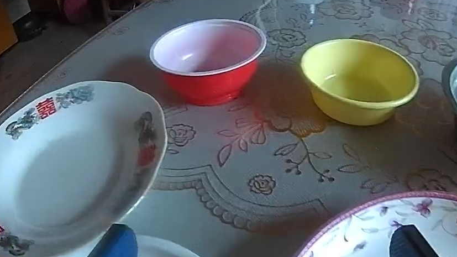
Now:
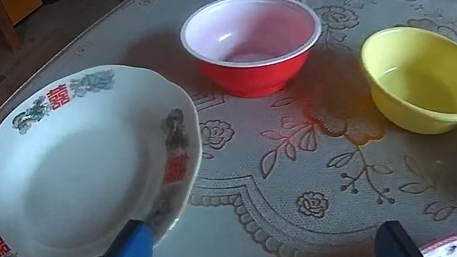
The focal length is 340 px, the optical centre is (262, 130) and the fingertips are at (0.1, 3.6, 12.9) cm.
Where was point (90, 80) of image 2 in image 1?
[73, 93]
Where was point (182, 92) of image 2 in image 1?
[151, 99]
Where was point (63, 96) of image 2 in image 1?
[50, 107]
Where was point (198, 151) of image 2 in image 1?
[165, 146]
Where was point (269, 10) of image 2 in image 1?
[226, 32]
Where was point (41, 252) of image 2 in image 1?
[31, 231]
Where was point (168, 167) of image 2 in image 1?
[140, 156]
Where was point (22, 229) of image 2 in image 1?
[15, 214]
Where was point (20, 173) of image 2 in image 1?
[12, 171]
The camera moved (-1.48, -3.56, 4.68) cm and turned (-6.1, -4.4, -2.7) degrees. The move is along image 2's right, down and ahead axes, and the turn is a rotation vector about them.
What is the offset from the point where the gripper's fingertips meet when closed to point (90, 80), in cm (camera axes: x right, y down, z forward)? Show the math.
Same point in image 1: (73, 93)
Lens distortion: large, but it mostly cancels out here
With the camera's turn undone = (73, 93) rotated by (6.1, 4.4, 2.7) degrees = (105, 50)
Disparity in y = 50 - 80 = -30 px
Pixels from centre = 50 - 130 = -80 px
Depth = (focal length · move down - pixels from centre · move ahead) / disparity = (340 · (-3.56) - (-80) · 4.68) / (-30) = (-1210.4 - (-374.4)) / (-30) = -836 / (-30) = 27.9 cm
Right of the camera ≈ -15.7 cm
Down from the camera ≈ -4.5 cm
Offset = (right, down, depth) - fingertips = (-15.7, -4.5, 27.9) - (0.1, 3.6, 12.9) = (-15.8, -8.1, 15.0) cm
Between the fingers? no
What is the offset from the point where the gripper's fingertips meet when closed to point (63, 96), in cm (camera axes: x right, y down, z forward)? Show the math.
Same point in image 1: (50, 107)
Lens distortion: large, but it mostly cancels out here
With the camera's turn undone = (50, 107) rotated by (6.1, 4.4, 2.7) degrees = (84, 63)
Disparity in y = 63 - 96 = -33 px
Pixels from centre = 63 - 130 = -67 px
Depth = (focal length · move down - pixels from centre · move ahead) / disparity = (340 · (-3.56) - (-67) · 4.68) / (-33) = (-1210.4 - (-313.56)) / (-33) = -896.84 / (-33) = 27.2 cm
Right of the camera ≈ -18.2 cm
Down from the camera ≈ -3.1 cm
Offset = (right, down, depth) - fingertips = (-18.2, -3.1, 27.2) - (0.1, 3.6, 12.9) = (-18.3, -6.7, 14.3) cm
Between the fingers? no
